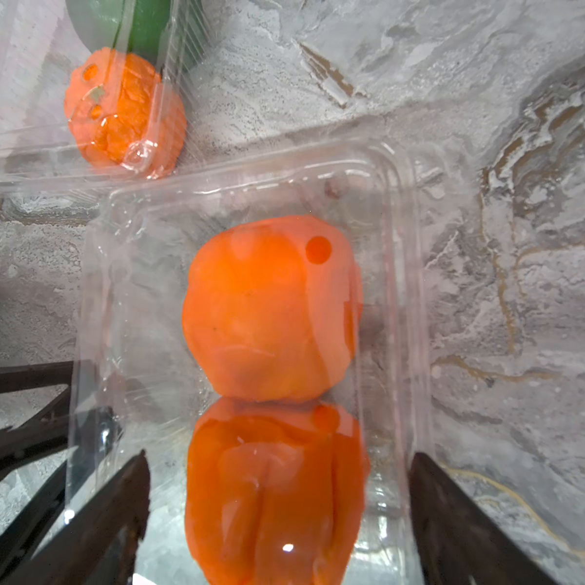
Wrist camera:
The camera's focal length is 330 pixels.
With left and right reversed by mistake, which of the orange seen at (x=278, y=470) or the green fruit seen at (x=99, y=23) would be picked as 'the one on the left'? The orange.
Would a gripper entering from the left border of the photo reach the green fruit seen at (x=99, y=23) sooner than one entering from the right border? Yes.
